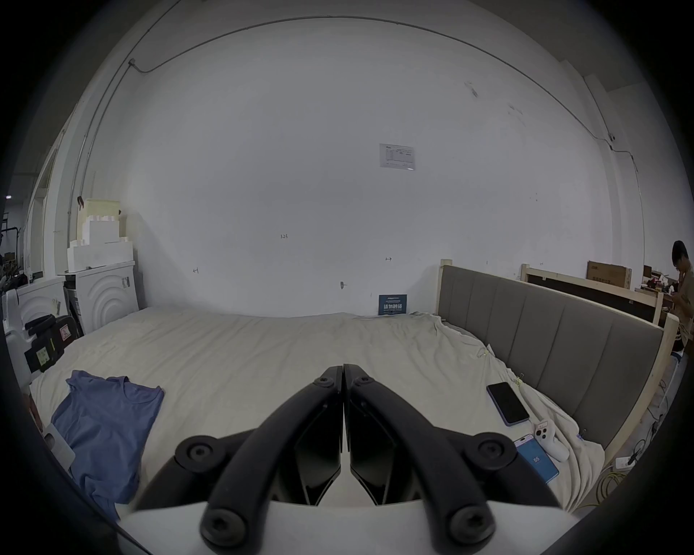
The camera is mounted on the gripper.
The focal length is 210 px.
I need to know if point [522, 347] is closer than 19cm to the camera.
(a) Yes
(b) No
b
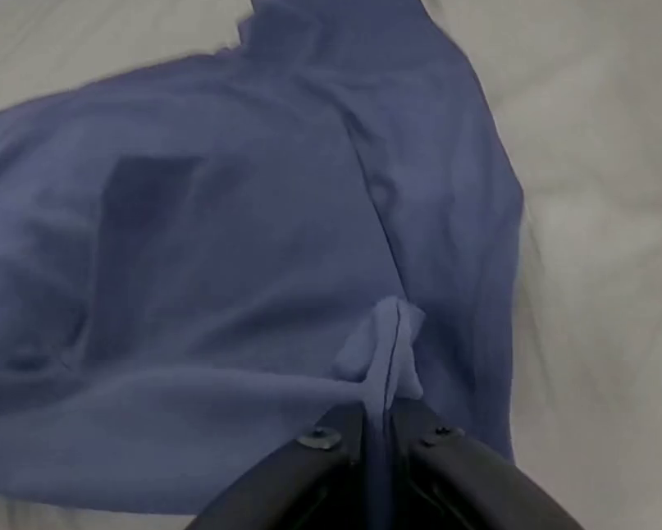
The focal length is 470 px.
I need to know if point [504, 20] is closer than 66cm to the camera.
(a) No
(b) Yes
b
